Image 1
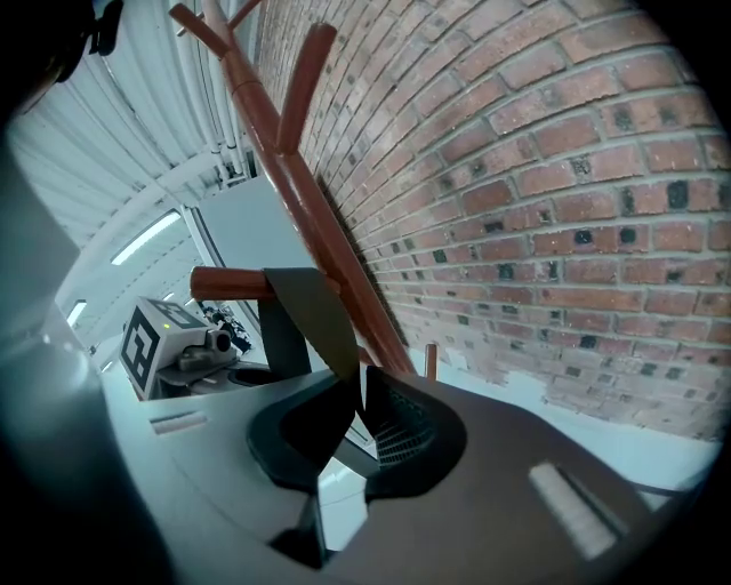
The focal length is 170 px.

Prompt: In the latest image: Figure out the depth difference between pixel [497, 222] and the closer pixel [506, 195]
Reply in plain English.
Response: The depth of pixel [497, 222] exceeds that of pixel [506, 195] by 4.3 cm.

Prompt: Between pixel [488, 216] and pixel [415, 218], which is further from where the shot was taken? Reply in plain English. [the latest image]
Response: Given pixel [415, 218] and pixel [488, 216], the farther one from the lens is pixel [415, 218].

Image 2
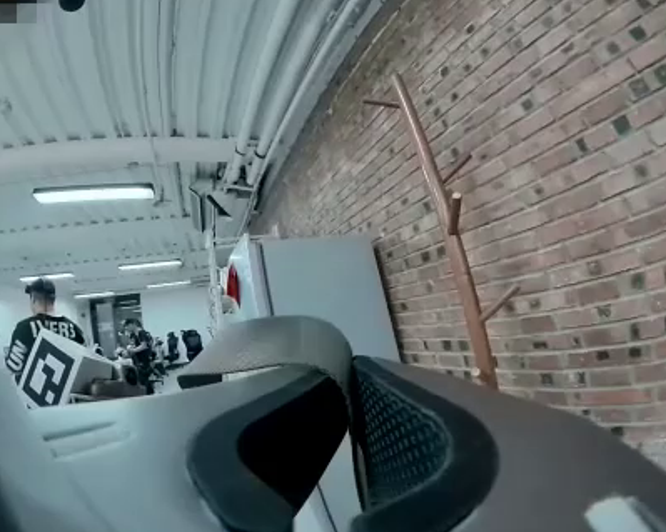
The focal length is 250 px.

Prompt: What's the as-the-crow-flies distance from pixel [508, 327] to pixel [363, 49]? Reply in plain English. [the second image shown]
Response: The straight-line distance between pixel [508, 327] and pixel [363, 49] is 142.7 cm.

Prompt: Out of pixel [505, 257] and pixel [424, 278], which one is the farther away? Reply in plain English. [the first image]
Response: Depth comparison of pixel [505, 257] and pixel [424, 278]: the farther is pixel [424, 278].

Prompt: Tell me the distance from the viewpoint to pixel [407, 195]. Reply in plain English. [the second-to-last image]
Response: Pixel [407, 195] appears at a camera distance of 44.0 cm.

